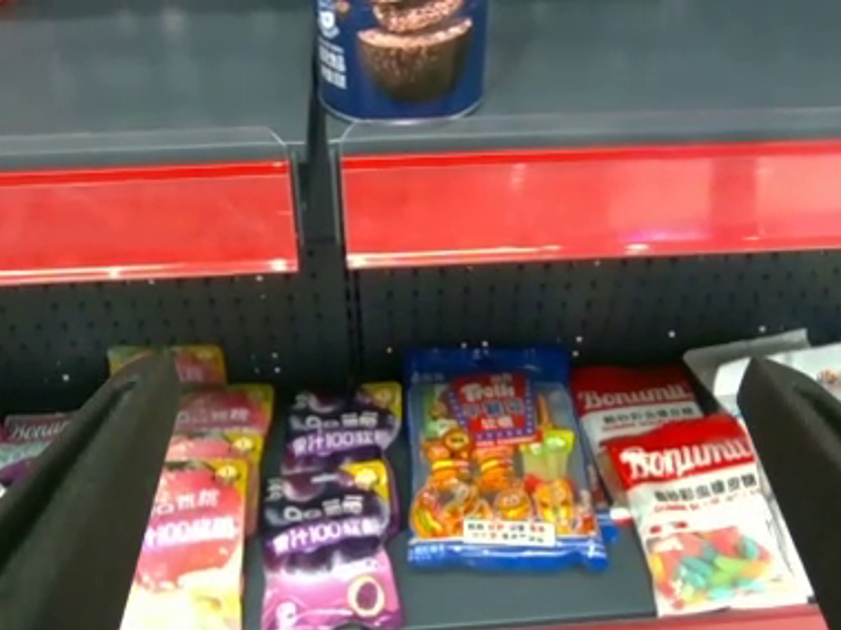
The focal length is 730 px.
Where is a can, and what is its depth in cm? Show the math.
Position in the image: (402, 47)
Opposite edges: (318, 61), (484, 61)
Size in pixels = 484 - 318 = 166 px
Actual size ≈ 6.2 cm
Depth = focal length * actual size / size in pixels = 730 * 6.2 / 166 = 27.3 cm
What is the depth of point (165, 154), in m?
0.26
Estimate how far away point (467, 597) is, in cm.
58.8
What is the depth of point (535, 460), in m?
0.65
